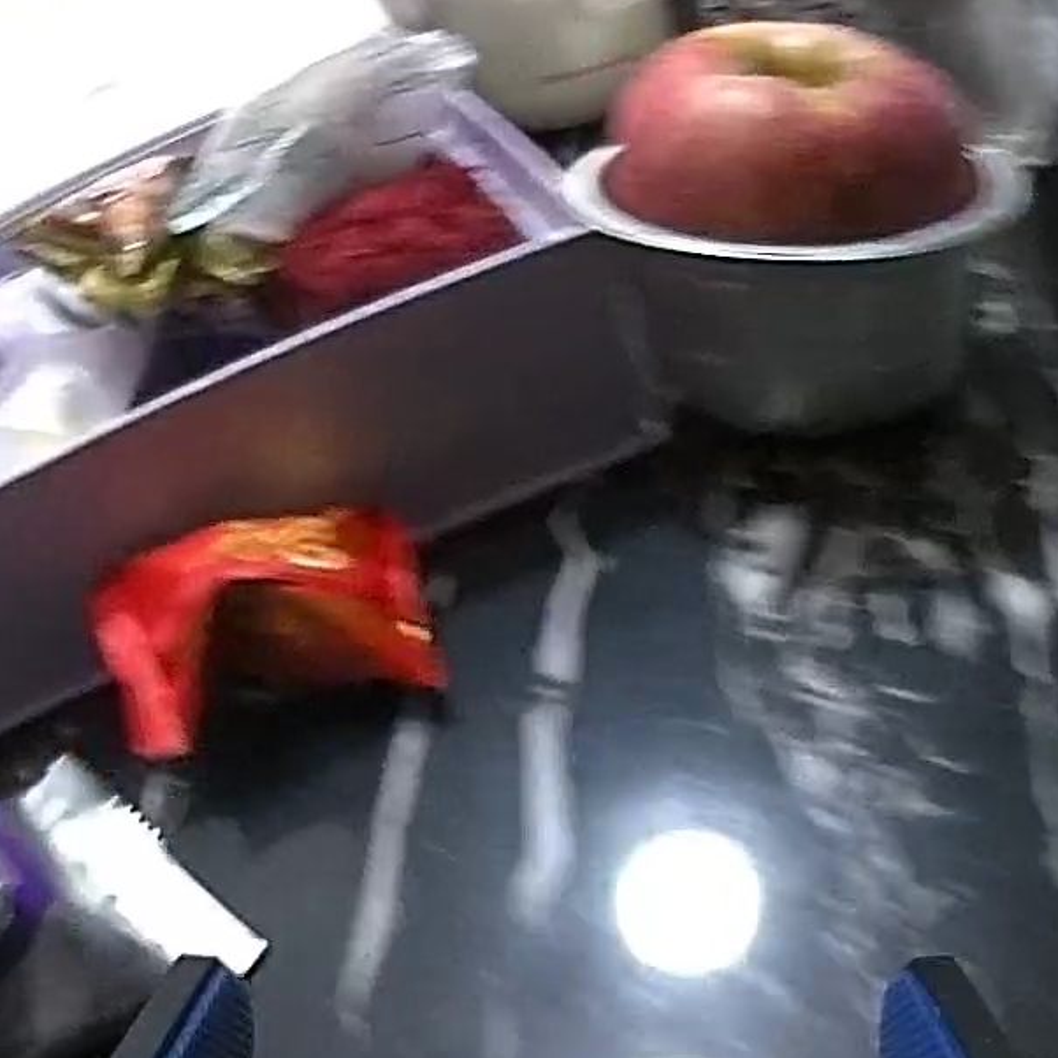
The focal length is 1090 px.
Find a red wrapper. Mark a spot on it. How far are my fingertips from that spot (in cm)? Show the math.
Where the fingertips would meet: pixel (576, 974), depth ≈ 12.9 cm
Red wrapper: pixel (271, 598), depth ≈ 19.8 cm
Forward = object depth - fingertip depth = 19.8 - 12.9 = 6.9 cm
Right of the fingertips ≈ -5.7 cm
Down from the fingertips ≈ -5.1 cm
Total distance = √(forward² + right² + down²) = √(6.9² + (-5.7)² + (-5.1)²) = 10.3 cm
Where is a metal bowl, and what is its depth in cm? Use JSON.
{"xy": [768, 336], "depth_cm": 20.3}
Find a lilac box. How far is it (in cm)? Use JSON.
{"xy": [447, 399], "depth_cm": 22.3}
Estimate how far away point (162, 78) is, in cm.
36.1
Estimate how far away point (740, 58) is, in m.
0.195
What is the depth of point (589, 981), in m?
0.164
